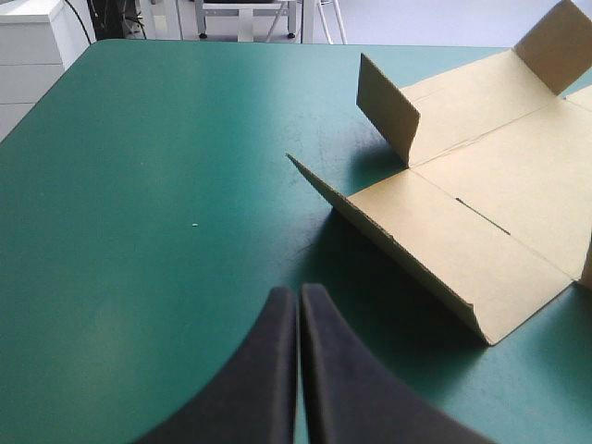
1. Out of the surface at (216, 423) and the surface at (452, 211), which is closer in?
the surface at (216, 423)
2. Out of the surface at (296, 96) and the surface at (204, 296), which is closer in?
the surface at (204, 296)
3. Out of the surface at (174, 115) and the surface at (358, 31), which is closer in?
the surface at (174, 115)
